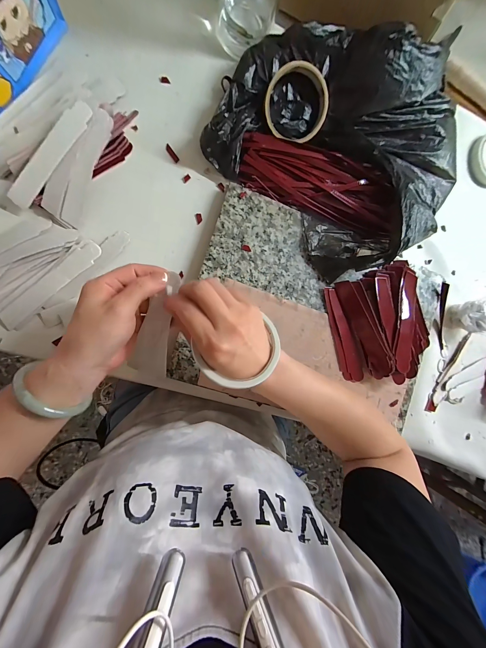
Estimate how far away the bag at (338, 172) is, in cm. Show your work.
Edges: (200, 144), (457, 144)
Physical span ≈ 34.8 cm
Span in pixels = 457 − 200 = 257 px
Focal length ≈ 250 px
Depth = focal length × physical span / span in pixels = 250 × 34.8 / 257 = 33.9 cm
